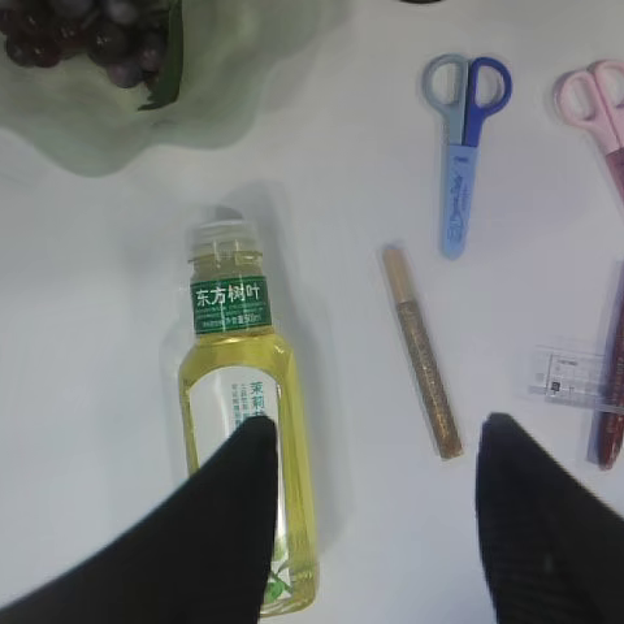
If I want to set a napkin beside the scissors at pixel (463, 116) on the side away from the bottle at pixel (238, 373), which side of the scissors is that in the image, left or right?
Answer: right
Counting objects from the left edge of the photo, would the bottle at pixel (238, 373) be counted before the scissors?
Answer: yes
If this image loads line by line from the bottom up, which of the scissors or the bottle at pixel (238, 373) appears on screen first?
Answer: the bottle
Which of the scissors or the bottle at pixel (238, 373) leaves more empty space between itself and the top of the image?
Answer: the bottle
